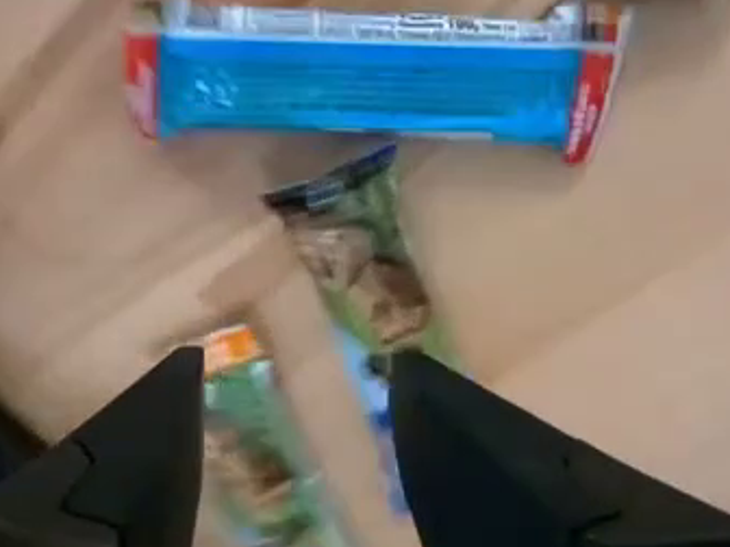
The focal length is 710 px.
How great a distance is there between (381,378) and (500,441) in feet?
0.536

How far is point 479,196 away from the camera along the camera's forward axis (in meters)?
0.220

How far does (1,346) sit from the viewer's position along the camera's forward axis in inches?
8.93

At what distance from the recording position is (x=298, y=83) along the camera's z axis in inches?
7.50

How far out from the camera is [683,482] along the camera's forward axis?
0.901 feet

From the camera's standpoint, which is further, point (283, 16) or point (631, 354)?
point (631, 354)

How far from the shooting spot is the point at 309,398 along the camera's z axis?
0.246 m

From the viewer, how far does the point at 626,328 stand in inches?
9.65

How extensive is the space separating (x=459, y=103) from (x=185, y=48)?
0.248ft

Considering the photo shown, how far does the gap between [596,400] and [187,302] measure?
143mm

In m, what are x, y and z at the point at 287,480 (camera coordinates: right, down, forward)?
(-0.029, 0.076, 0.258)

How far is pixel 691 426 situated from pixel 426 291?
0.354ft

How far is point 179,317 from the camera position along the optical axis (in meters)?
0.228

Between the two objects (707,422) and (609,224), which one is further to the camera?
(707,422)

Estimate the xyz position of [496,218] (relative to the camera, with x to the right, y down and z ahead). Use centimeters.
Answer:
(3.9, -1.7, 22.4)

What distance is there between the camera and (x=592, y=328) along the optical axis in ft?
0.800

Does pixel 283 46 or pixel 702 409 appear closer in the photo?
pixel 283 46

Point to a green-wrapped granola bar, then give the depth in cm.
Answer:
(272,498), 26.0 cm
